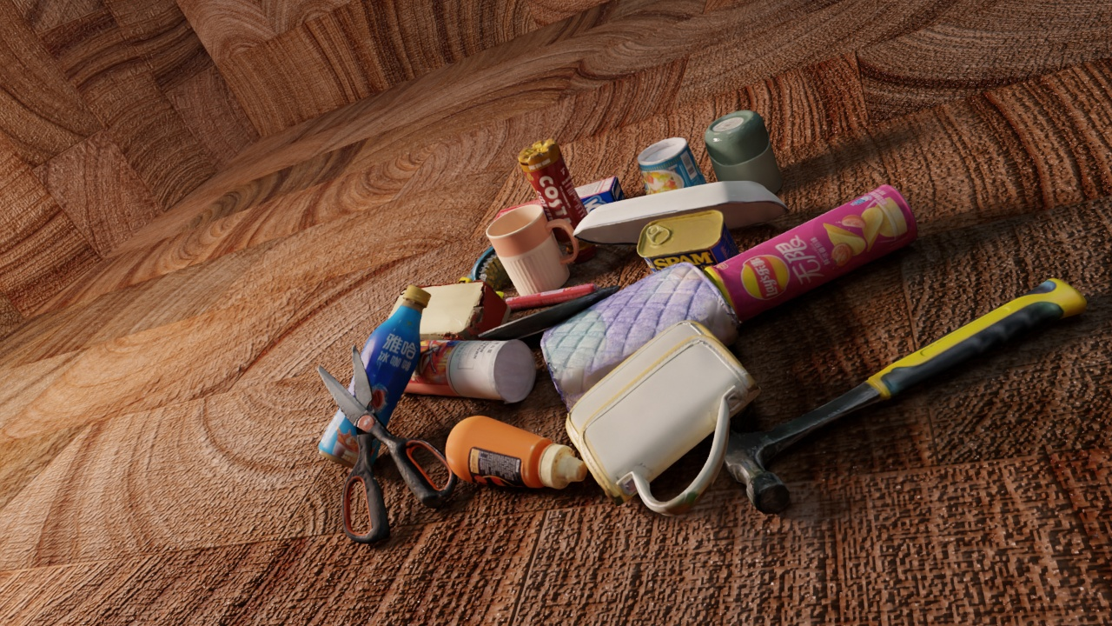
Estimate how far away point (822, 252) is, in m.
0.80
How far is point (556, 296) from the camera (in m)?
1.05
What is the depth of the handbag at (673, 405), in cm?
69.3
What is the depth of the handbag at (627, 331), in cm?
83.9
